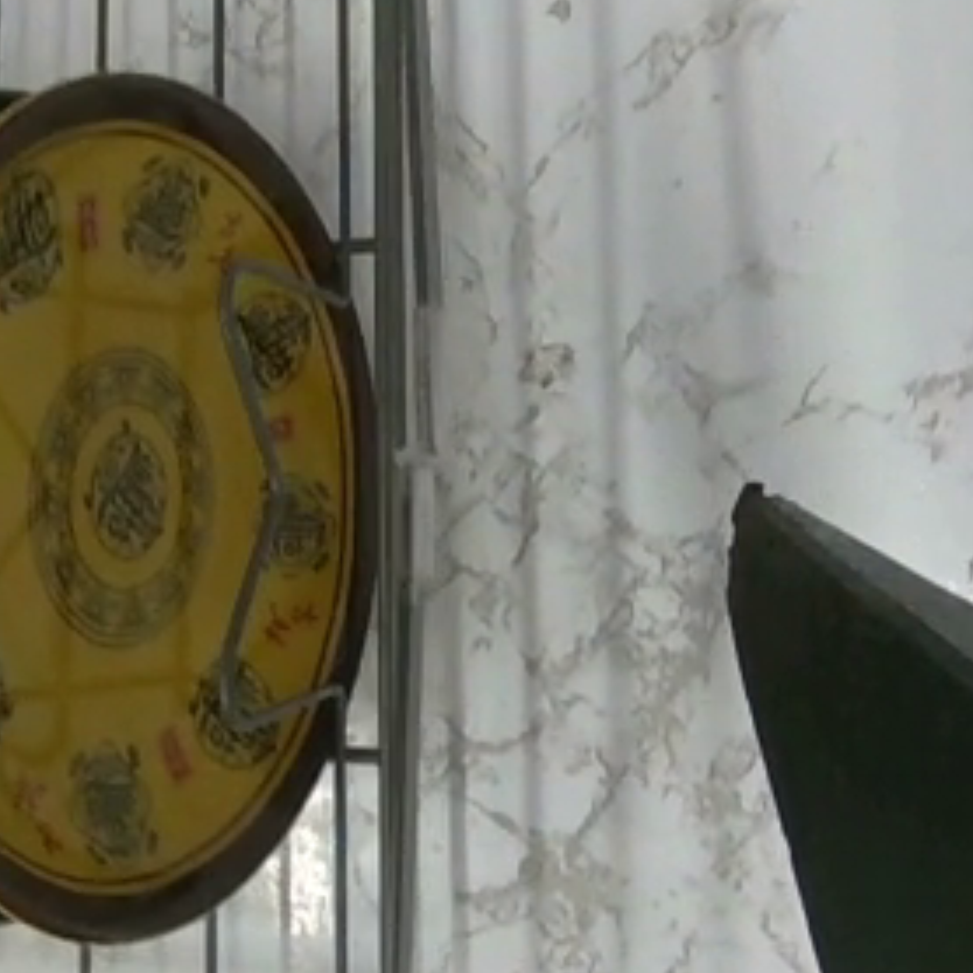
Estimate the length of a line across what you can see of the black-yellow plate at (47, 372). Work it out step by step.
Real size ≈ 14.3 cm
Opposite edges: (108, 78), (108, 939)
Apparent size = 939 - 78 = 861 px
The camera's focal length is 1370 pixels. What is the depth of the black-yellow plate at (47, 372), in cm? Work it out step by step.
Distance from the camera = focal length × real size / apparent size = 1370 × 14.3 / 861 = 22.8 cm
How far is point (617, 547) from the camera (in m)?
0.30
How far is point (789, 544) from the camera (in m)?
0.13
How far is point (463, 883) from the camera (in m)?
0.30
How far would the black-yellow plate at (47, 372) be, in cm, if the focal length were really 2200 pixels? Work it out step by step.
Distance from the camera = focal length × real size / apparent size = 2200 × 14.3 / 861 = 36.5 cm
